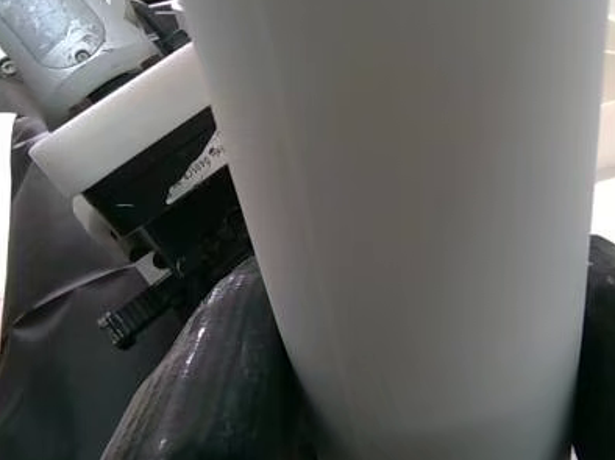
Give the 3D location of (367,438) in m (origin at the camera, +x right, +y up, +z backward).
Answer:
(0.006, -0.022, -0.067)

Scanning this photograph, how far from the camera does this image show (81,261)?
12.52 inches

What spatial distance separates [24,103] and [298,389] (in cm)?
21.3

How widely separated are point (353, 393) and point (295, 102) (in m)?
0.030

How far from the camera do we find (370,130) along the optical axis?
51 millimetres

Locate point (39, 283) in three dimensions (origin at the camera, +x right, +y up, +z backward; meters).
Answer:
(-0.124, -0.024, -0.312)

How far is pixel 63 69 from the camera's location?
0.210 metres

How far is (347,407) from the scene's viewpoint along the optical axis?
0.065 m

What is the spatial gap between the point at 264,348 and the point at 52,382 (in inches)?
8.49

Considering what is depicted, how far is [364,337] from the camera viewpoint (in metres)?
0.059

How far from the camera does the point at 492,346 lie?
58 millimetres

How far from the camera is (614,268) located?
0.216 feet

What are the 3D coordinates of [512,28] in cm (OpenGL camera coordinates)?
(1.6, 1.6, -4.9)

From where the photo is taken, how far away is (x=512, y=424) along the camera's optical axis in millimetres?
64

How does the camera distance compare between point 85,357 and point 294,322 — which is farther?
point 85,357

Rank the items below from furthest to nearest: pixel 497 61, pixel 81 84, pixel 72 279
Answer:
pixel 72 279 → pixel 81 84 → pixel 497 61

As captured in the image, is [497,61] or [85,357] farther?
[85,357]

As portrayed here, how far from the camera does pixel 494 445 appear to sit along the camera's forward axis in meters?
0.065

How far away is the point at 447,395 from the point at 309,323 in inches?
0.59

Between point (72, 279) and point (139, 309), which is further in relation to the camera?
point (72, 279)

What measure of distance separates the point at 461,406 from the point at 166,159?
0.412 ft

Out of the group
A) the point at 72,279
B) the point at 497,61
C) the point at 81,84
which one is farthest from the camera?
the point at 72,279

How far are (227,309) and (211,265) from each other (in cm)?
13.8
